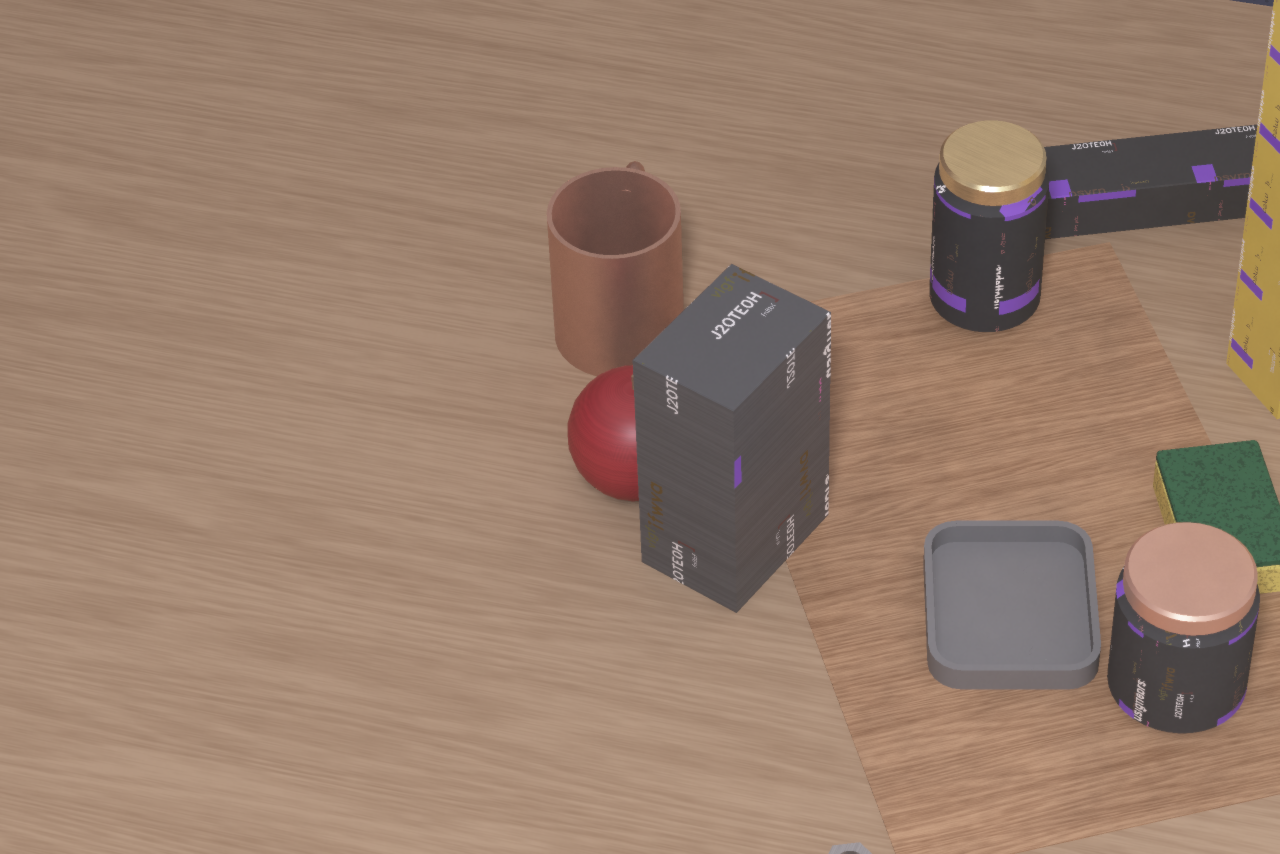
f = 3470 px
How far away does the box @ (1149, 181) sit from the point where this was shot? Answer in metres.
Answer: 2.14 m
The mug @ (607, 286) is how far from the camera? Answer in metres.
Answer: 2.03 m
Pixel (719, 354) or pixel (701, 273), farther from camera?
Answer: pixel (701, 273)
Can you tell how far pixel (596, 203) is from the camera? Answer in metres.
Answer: 2.08 m
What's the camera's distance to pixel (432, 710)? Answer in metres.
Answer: 1.91 m
